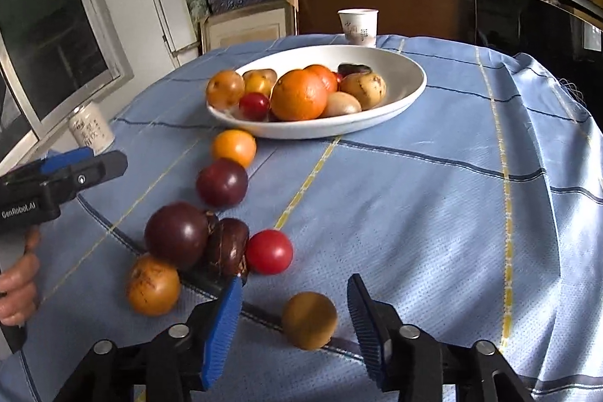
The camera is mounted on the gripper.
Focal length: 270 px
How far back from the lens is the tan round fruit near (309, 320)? The camera is 11.6 centimeters from the tan round fruit near (309, 320).
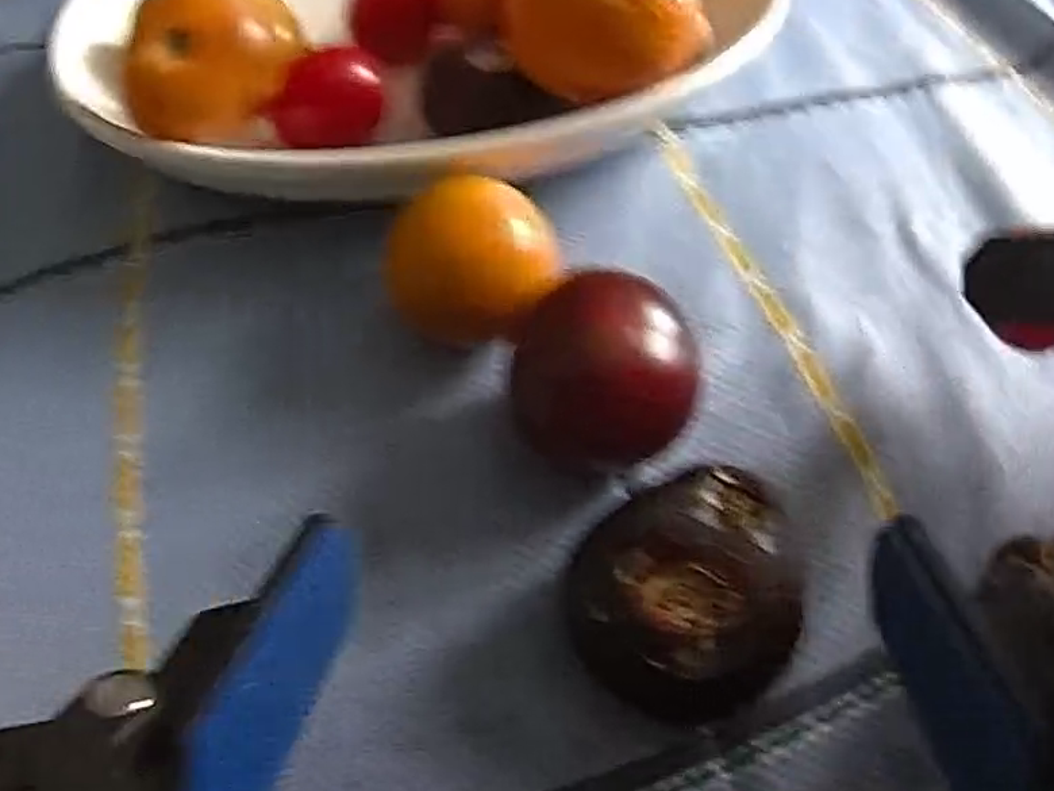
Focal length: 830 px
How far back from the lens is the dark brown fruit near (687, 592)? The camera is 13.3 centimeters from the dark brown fruit near (687, 592).
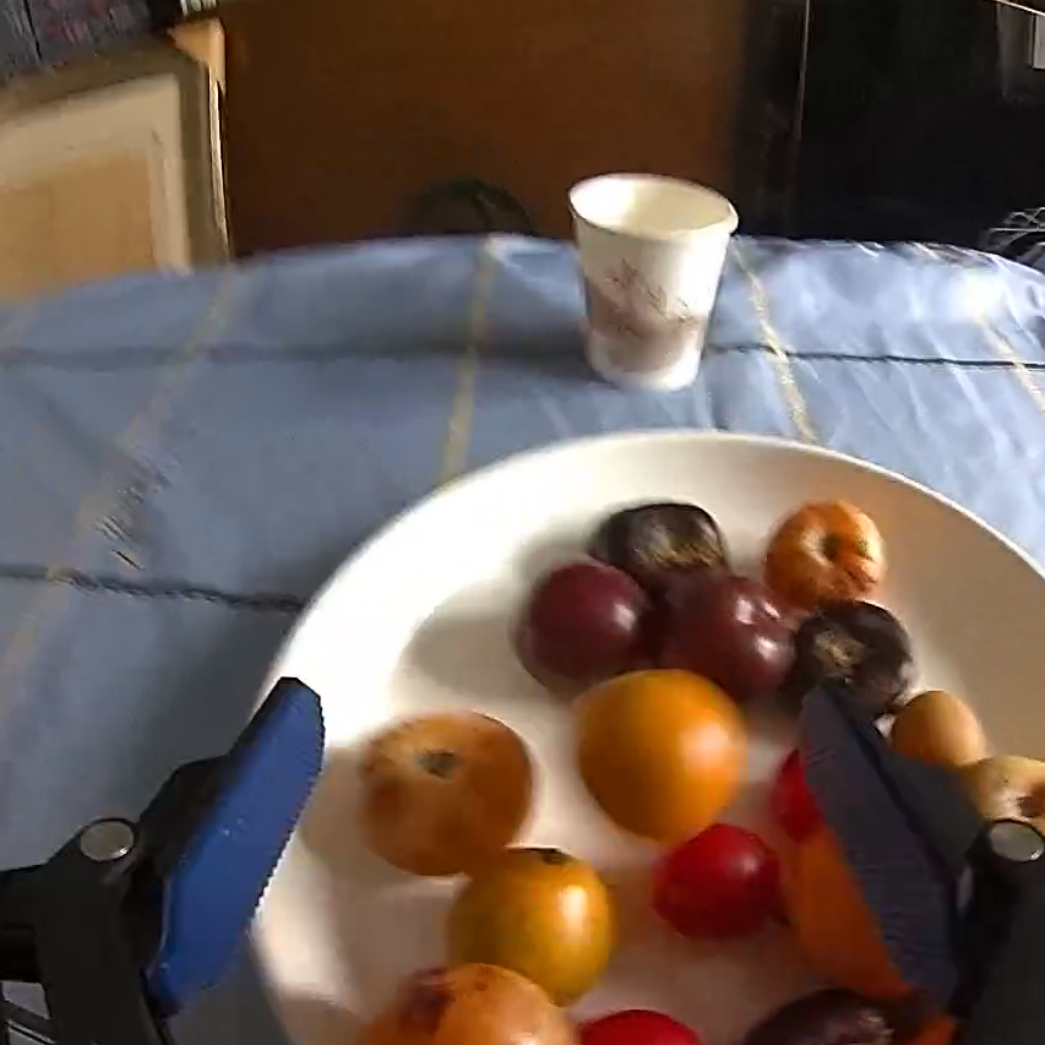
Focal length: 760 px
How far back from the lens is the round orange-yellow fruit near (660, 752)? The camera is 16.4 centimeters from the round orange-yellow fruit near (660, 752).
